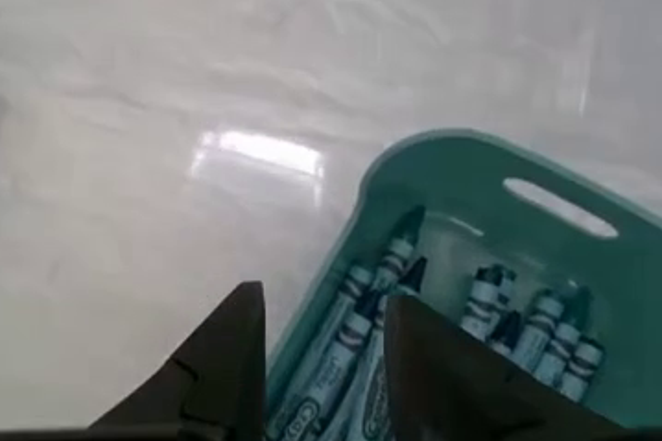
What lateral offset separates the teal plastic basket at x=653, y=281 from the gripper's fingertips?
96 mm to the right

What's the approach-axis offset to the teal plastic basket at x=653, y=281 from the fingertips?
approximately 53 mm

